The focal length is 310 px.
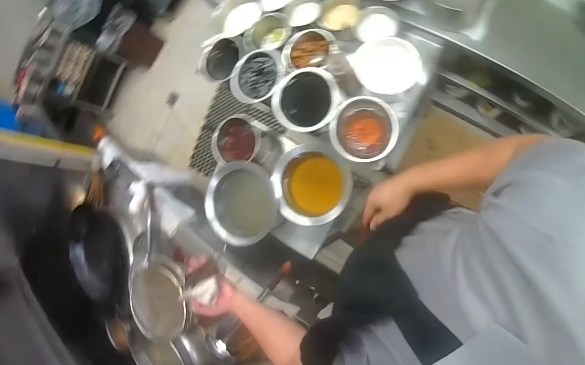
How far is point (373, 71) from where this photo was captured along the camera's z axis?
650mm

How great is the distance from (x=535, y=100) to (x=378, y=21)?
64.9cm

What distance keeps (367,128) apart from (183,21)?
6.170ft

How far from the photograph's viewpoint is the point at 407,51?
0.625 meters

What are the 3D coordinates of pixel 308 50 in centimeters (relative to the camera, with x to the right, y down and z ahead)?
(4.0, -37.0, 79.8)

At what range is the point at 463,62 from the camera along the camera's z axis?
0.856 meters

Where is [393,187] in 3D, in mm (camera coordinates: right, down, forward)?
(186, 12, 541)

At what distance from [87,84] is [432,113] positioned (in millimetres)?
2301

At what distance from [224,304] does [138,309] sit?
0.428 meters

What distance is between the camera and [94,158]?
113.7 centimetres

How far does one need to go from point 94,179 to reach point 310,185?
0.973 m

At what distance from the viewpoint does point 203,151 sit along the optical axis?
1838 millimetres

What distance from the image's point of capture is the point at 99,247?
1.104m

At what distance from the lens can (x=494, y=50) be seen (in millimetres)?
613

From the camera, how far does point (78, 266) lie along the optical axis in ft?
3.774

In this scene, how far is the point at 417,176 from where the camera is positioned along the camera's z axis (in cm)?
51.0

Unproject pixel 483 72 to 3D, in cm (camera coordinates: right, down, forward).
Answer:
(65.3, -36.5, 84.2)
